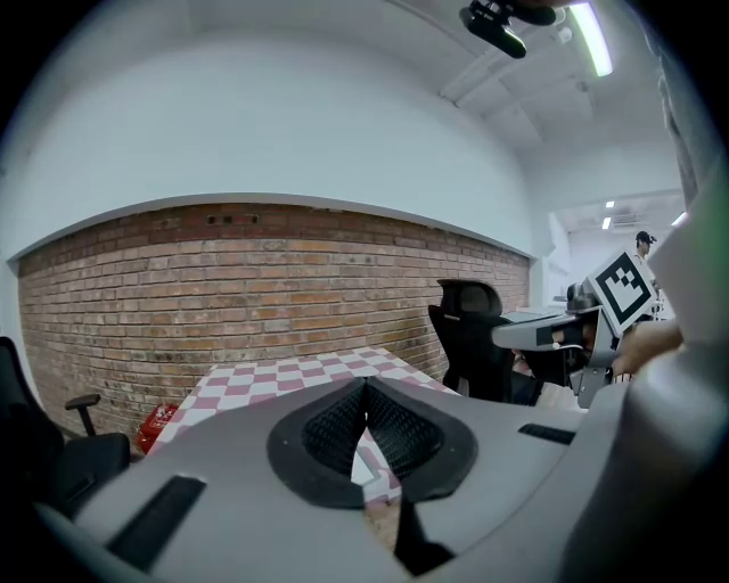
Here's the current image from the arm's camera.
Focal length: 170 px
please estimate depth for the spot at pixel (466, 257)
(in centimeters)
117.6 cm or so.
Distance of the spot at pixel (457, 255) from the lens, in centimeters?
Maybe 112.9 cm.
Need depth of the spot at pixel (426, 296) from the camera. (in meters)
It's roughly 1.018 m from the lens.
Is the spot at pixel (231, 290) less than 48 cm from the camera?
no
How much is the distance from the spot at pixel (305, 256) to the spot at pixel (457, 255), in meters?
approx 1.015 m
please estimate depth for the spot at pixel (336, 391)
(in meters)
About 0.090 m.
